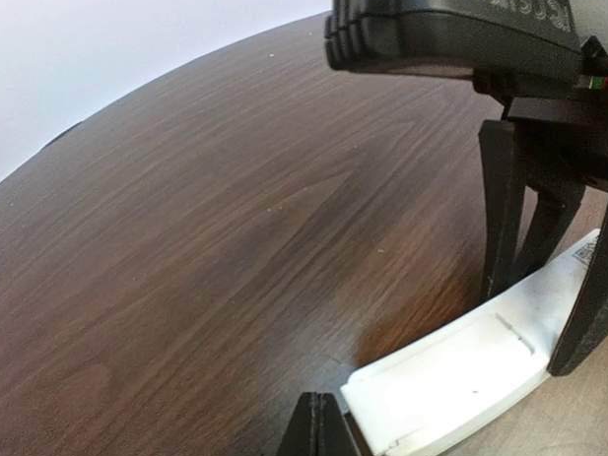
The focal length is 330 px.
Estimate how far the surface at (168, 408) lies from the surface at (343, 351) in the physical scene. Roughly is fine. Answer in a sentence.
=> It comes to 8cm.
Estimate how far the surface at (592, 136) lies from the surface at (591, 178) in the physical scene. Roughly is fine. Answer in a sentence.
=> It comes to 5cm.
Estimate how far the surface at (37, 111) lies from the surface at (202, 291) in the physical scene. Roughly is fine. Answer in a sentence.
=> It comes to 47cm.
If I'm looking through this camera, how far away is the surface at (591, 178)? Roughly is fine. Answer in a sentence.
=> I'd estimate 10cm.
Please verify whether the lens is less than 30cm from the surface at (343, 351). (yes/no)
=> Yes
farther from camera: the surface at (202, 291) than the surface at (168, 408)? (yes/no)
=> Yes
